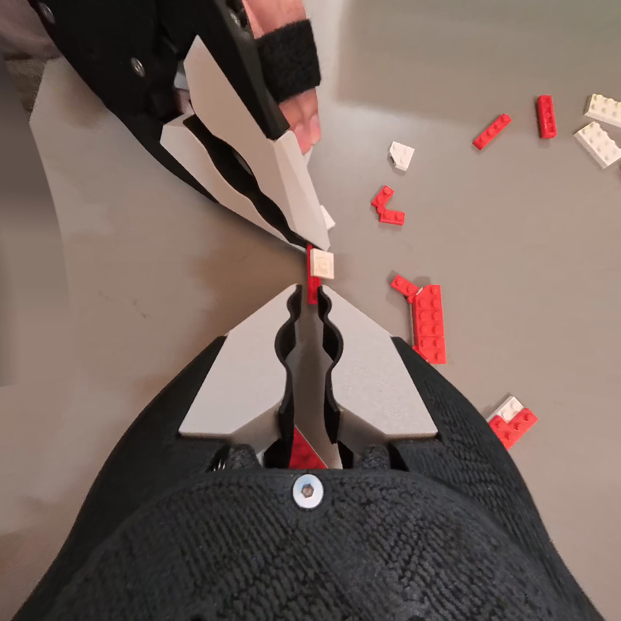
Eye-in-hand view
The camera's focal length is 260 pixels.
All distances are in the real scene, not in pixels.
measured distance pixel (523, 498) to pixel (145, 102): 7.6 inches
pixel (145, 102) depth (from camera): 4.8 inches
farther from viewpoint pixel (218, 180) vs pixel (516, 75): pixel (516, 75)
